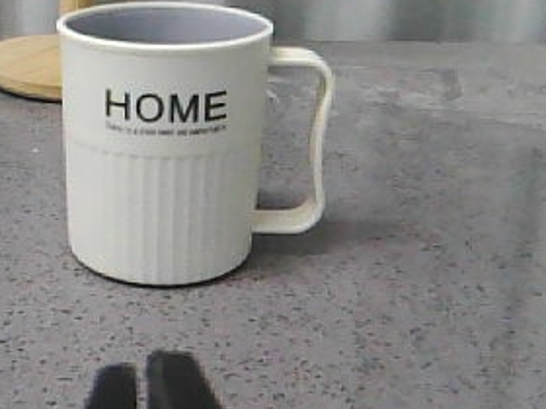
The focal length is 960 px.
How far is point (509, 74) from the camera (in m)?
0.686
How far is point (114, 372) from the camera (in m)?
0.108
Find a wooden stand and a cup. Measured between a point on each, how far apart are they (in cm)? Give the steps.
Wooden stand: pixel (22, 65), depth ≈ 63.3 cm
Cup: pixel (164, 78), depth ≈ 34.1 cm
Offset across the image ≈ 9.1 cm
Depth offset = 63.3 − 34.1 = 29.2 cm
Straight-line distance = √(offset across the image² + depth offset²) = √(9.1² + 29.2²) = 30.6 cm
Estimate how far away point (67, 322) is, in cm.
35.1
